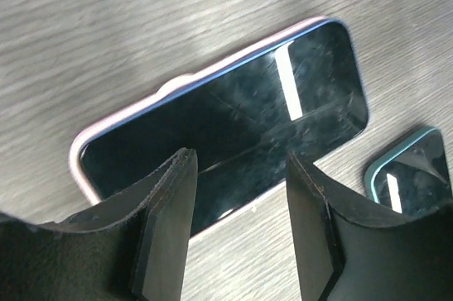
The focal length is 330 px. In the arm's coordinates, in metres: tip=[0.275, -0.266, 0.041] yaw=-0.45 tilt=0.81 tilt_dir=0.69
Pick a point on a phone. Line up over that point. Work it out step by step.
Phone: pixel (288, 93)
Spot straight below the gripper: (228, 151)
Error right in the picture ≈ 0.034 m
Error up in the picture ≈ 0.029 m
Picture right, in the arm's axes = (cos(yaw), sin(yaw)) = (cos(-0.45), sin(-0.45)) = (0.900, -0.435)
Picture up, in the arm's axes = (-sin(yaw), cos(yaw)) = (0.435, 0.900)
Move = error right * picture right + error up * picture up = 0.034 * (0.900, -0.435) + 0.029 * (0.435, 0.900) = (0.043, 0.011) m
New position = tip + move = (0.275, -0.266) + (0.043, 0.011) = (0.318, -0.255) m
Distance to move = sqrt(0.043^2 + 0.011^2) = 0.044 m
Lined up before moving (within 0.02 m)? 0.044 >= 0.02, so no
